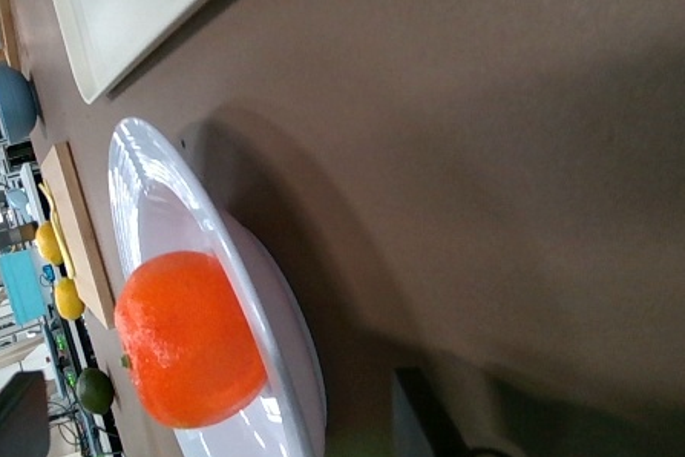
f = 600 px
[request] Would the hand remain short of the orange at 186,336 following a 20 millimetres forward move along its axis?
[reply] yes
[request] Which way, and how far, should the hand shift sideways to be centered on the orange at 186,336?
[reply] Roughly 15 millimetres left for the orange at 186,336.
